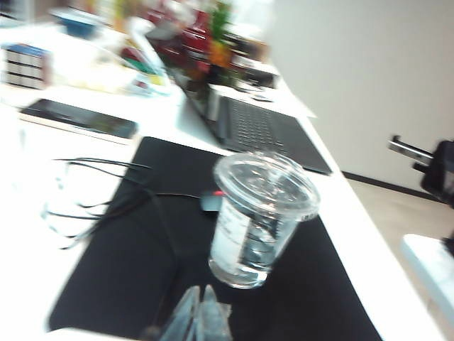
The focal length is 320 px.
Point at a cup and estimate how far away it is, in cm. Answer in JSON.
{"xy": [270, 195], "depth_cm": 27.0}
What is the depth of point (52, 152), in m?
0.423
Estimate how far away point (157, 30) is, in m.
0.772
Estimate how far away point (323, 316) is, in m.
0.303
